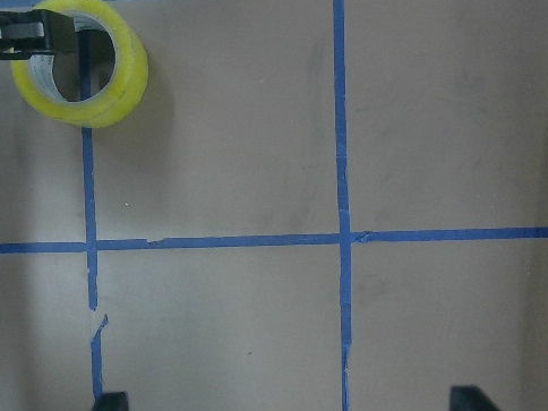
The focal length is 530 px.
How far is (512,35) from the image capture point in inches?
19.27

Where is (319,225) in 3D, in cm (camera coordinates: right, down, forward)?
(4.3, 1.9, 49.8)

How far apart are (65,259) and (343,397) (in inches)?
11.80

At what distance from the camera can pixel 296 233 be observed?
498mm

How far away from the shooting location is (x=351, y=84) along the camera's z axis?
1.616ft

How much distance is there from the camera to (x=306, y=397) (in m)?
0.504

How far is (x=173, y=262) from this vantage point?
501 millimetres

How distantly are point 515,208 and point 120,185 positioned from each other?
0.370 metres

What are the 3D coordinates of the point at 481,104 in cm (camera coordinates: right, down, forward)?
(18.9, -9.2, 49.2)

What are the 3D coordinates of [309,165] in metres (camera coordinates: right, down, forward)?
(0.033, -0.037, 0.496)

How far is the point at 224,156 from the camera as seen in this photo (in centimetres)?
49.6

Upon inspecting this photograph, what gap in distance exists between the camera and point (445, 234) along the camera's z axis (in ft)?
1.630

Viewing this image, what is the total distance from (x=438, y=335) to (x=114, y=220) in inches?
12.83

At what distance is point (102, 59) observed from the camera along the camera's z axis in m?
0.495

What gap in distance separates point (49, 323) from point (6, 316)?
4.4cm

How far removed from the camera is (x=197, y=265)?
0.500 metres

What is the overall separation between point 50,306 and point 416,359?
35.6 centimetres

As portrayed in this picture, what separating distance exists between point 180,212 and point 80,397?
20.9 centimetres
